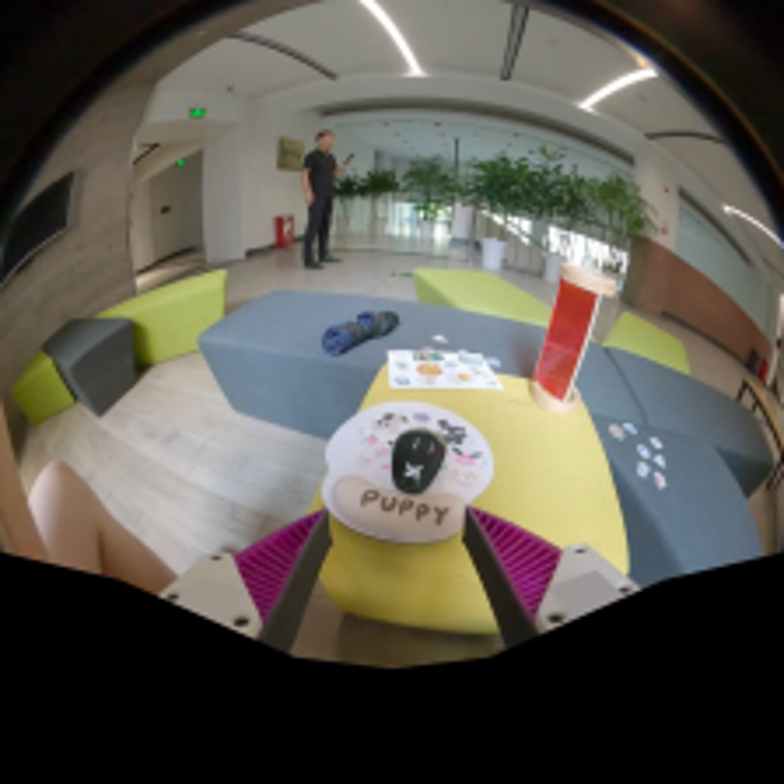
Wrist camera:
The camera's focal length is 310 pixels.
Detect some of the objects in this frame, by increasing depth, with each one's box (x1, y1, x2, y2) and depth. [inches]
- white puppy mouse pad: [322, 402, 494, 542]; 13.6 in
- black computer mouse: [392, 427, 448, 494]; 14.1 in
- dark blue folded umbrella: [322, 322, 368, 357]; 28.4 in
- dark gray ottoman: [200, 290, 640, 438]; 32.3 in
- green bench: [413, 270, 550, 329]; 50.4 in
- green potted plant: [458, 154, 525, 270]; 119.0 in
- green potted plant: [402, 158, 455, 238]; 197.2 in
- green potted plant: [364, 172, 399, 234]; 203.5 in
- green potted plant: [336, 175, 364, 234]; 208.2 in

